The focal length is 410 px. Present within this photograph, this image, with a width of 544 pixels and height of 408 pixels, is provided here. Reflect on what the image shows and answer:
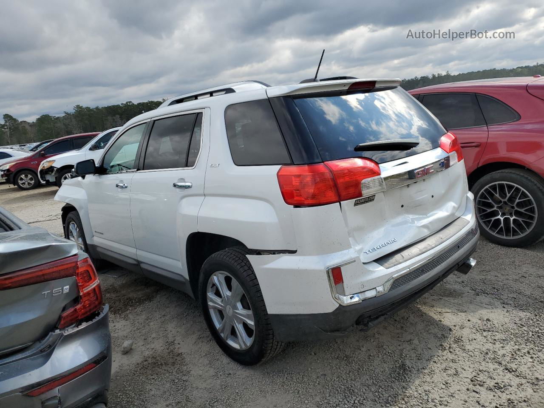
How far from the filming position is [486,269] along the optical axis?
13.1 ft

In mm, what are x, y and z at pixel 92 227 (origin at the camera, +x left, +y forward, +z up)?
(2013, 4562, -260)

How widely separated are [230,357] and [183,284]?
715 mm

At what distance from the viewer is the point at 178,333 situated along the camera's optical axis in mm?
3402

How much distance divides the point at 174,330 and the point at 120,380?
69 cm

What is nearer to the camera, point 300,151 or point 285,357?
point 300,151

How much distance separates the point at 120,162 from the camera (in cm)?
407

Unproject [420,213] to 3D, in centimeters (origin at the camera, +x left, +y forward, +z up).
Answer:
(-97, 265, -7)

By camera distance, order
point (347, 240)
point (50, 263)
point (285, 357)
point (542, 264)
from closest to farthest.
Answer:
point (50, 263), point (347, 240), point (285, 357), point (542, 264)

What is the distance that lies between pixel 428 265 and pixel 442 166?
714 mm

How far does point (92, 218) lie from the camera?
4.51 m

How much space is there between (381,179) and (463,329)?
4.75ft

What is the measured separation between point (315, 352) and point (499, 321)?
1.41 metres

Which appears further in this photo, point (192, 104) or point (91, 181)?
point (91, 181)

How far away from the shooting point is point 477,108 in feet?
15.5

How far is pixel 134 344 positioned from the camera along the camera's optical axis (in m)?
3.32

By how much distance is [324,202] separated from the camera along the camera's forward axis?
2.21m

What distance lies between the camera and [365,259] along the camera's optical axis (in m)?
2.29

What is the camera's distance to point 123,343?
11.1ft

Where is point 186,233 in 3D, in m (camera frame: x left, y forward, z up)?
(0.63, 3.00, -0.21)

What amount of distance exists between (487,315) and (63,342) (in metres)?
2.91

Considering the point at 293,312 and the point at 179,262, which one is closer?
the point at 293,312

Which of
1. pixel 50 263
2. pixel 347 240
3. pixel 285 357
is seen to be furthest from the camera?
pixel 285 357
